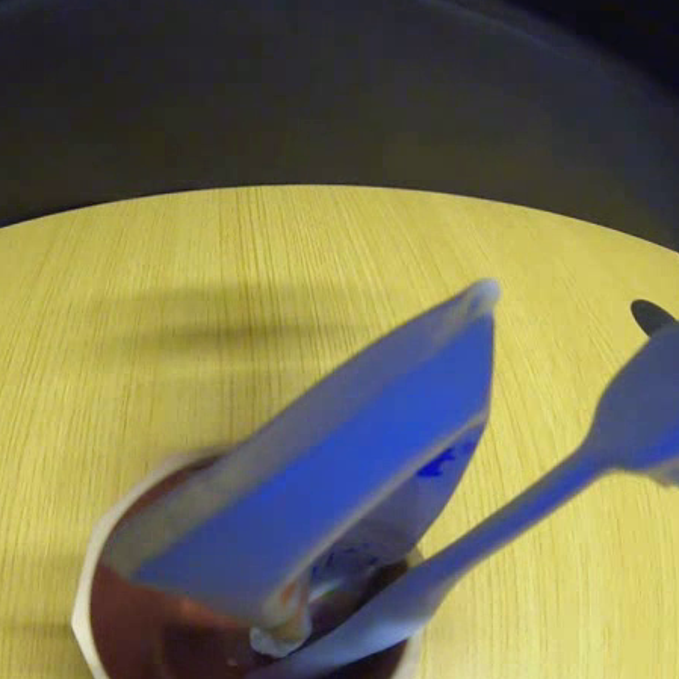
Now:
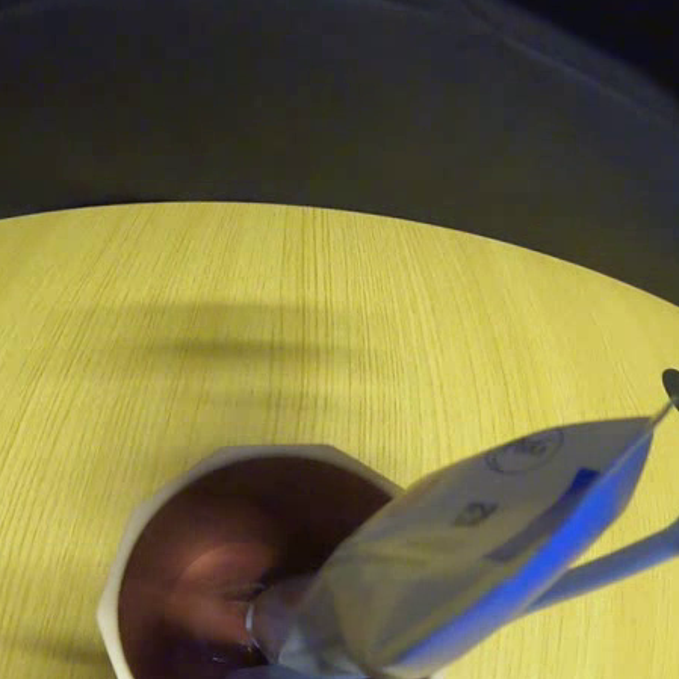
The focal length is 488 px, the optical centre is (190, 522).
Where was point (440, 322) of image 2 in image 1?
[390, 285]
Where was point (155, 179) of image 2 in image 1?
[80, 184]
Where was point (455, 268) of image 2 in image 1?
[399, 227]
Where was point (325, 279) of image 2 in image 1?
[265, 258]
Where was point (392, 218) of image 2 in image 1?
[327, 185]
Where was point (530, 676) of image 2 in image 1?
[533, 642]
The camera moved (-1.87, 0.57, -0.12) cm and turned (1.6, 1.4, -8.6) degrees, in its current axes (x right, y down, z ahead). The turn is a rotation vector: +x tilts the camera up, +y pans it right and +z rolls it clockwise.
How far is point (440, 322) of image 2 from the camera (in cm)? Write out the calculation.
Same point in image 1: (390, 285)
Lens distortion: too large to triangulate
Estimated depth: about 23.7 cm
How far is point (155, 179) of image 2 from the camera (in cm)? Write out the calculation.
Same point in image 1: (80, 184)
Lens distortion: too large to triangulate
Estimated depth: about 27.1 cm
